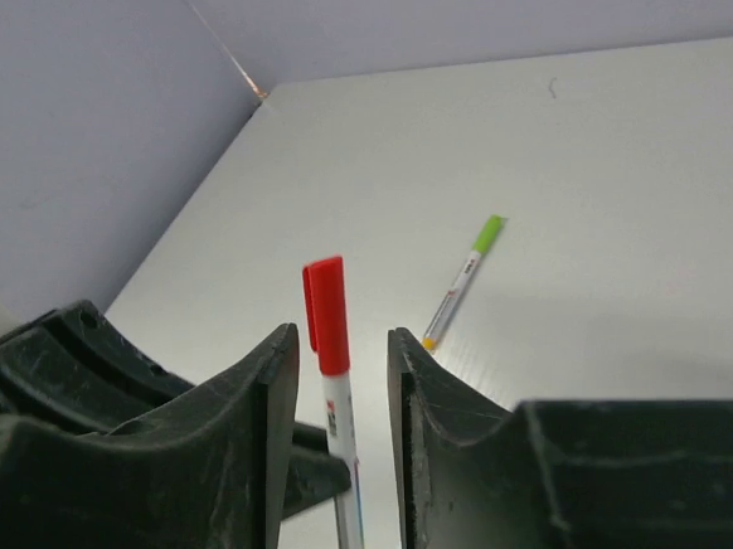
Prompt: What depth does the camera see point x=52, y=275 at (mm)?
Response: About 655 mm from the camera.

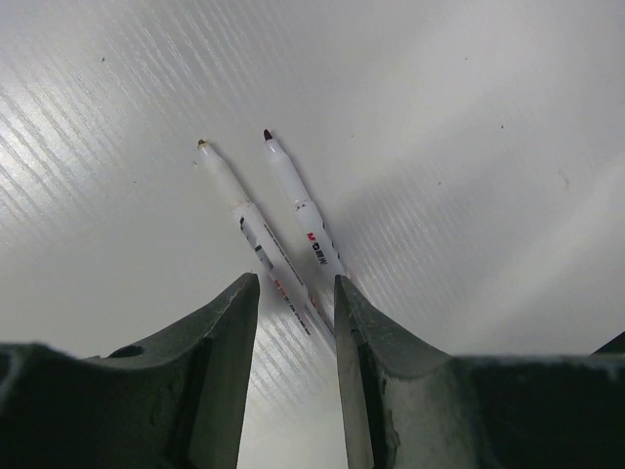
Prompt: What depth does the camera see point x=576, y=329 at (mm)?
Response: About 199 mm from the camera.

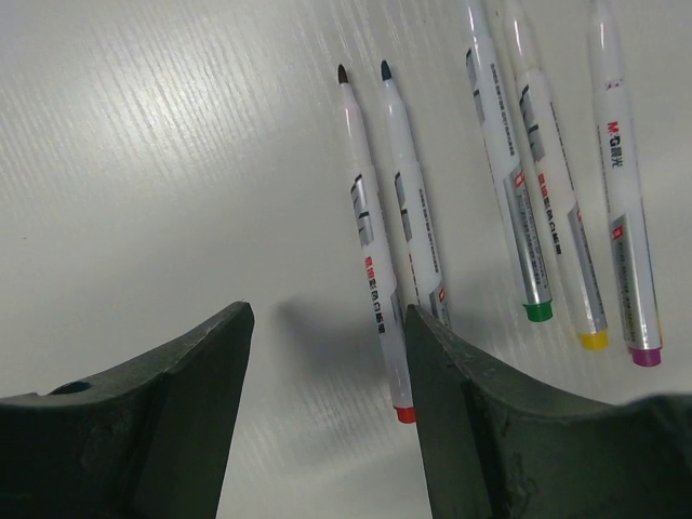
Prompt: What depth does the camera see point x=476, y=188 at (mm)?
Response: About 152 mm from the camera.

